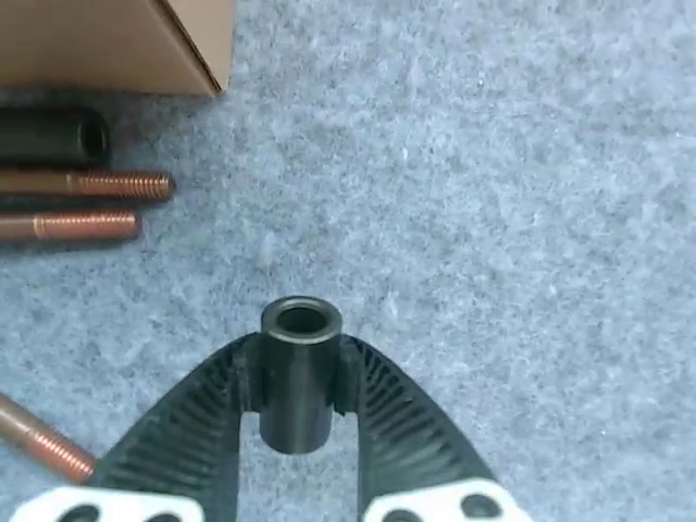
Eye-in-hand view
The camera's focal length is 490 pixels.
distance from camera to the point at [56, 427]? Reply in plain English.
By my estimate, the point at [56, 427] is 16.2 centimeters from the camera.
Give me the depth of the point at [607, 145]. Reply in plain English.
The point at [607, 145] sits 16.0 centimeters from the camera.
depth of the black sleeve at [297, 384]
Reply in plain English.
Seen from the camera, the black sleeve at [297, 384] lies at a depth of 10.9 centimeters.
